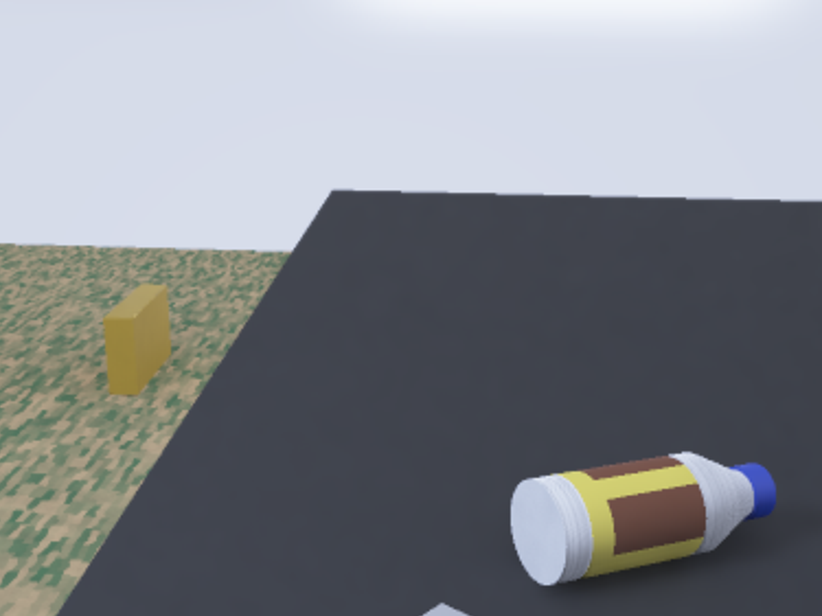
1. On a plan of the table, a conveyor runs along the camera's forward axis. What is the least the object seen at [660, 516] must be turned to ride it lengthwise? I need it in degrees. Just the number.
65
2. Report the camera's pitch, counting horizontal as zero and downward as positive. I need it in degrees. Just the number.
16
